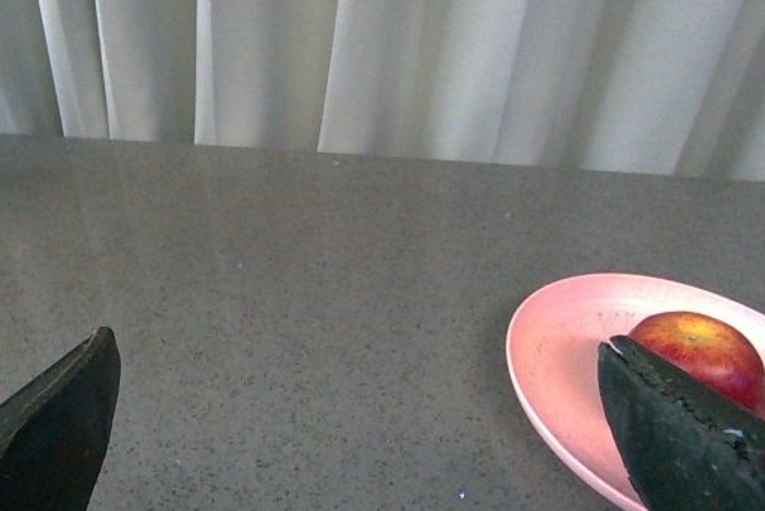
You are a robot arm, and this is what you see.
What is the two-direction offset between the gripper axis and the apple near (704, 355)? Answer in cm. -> To line the gripper up with the apple near (704, 355) in its own frame, it should move 22.6 centimeters to the right and 16.6 centimeters down.
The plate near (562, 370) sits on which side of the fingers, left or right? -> Right, no doubt.
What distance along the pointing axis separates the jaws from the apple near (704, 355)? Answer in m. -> Close to 0.181 meters.
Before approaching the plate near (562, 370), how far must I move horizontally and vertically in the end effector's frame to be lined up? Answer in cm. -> You'd move 17.7 centimeters to the right and 22.8 centimeters down.
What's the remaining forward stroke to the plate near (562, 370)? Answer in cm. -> 23.5 centimeters more.
